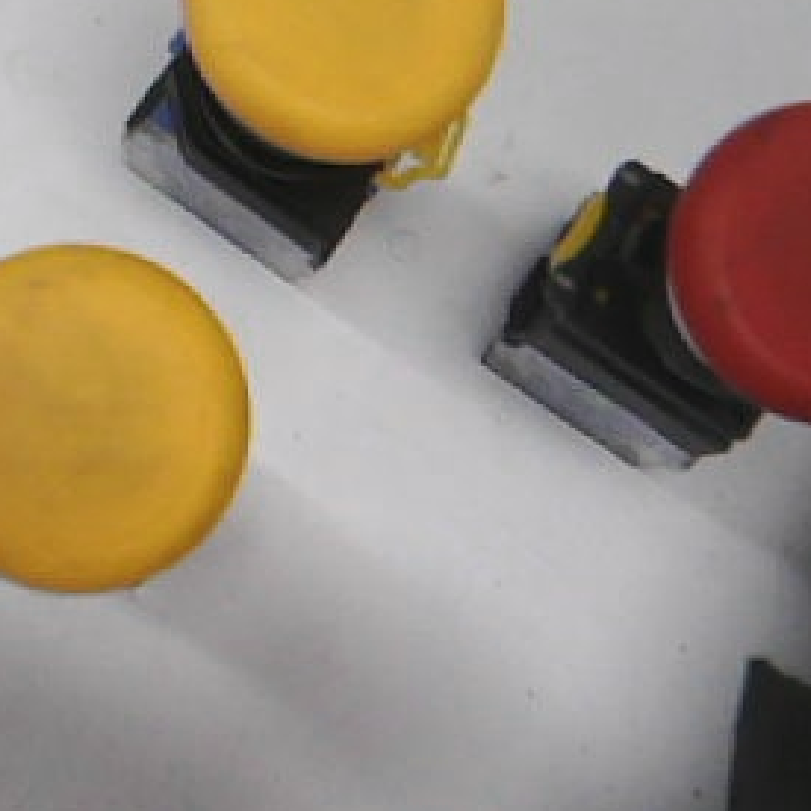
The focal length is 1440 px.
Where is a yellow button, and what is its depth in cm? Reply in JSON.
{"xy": [72, 420], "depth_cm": 15.7}
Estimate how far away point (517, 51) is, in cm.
24.9
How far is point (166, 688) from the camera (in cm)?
23.2
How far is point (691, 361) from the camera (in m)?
0.19
